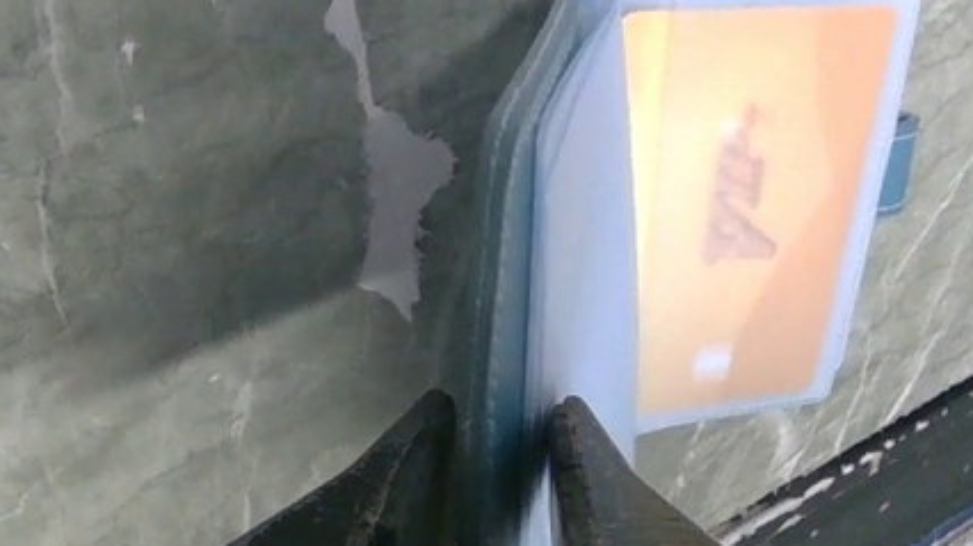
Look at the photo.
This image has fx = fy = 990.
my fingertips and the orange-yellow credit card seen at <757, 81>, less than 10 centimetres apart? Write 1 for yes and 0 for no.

1

